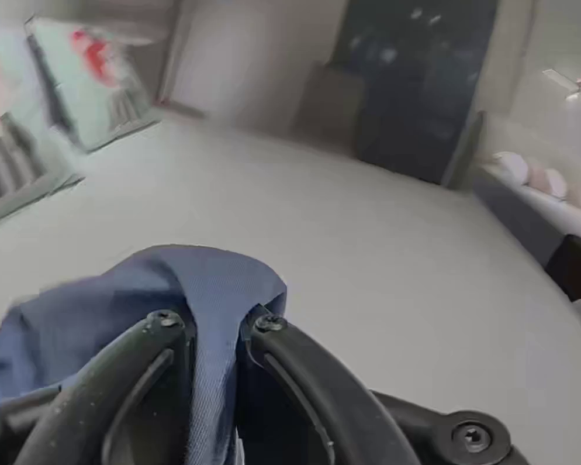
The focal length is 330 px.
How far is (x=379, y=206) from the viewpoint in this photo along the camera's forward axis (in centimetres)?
101.7

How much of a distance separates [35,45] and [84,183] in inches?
17.13

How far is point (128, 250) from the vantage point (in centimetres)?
50.7

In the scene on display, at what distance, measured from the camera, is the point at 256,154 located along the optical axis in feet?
3.553

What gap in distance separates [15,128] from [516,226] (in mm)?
2731

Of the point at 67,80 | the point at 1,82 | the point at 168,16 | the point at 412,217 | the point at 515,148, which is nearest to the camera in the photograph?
the point at 1,82

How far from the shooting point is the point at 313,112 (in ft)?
6.288

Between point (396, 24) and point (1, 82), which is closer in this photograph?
point (1, 82)

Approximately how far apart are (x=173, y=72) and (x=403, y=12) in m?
2.079

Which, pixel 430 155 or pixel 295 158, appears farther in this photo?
pixel 430 155

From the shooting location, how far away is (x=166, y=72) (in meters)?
2.303

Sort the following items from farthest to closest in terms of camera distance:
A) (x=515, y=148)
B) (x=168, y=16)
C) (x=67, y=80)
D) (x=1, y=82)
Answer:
(x=515, y=148) → (x=168, y=16) → (x=67, y=80) → (x=1, y=82)

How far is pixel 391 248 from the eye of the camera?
0.804 metres

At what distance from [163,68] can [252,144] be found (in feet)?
5.321

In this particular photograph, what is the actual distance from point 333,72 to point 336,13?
91.5cm

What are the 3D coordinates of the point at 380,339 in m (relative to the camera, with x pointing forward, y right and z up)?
(0.530, 0.150, -0.178)

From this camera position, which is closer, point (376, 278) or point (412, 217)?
point (376, 278)

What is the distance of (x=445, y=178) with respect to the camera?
309.0 cm

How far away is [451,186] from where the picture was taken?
306.4 centimetres

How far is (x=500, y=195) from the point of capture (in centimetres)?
237.8

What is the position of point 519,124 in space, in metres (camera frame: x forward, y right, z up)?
(2.675, 2.280, 0.890)

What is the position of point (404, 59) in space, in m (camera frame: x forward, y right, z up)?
(2.511, 1.046, 1.417)

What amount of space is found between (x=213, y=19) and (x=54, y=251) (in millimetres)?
2589
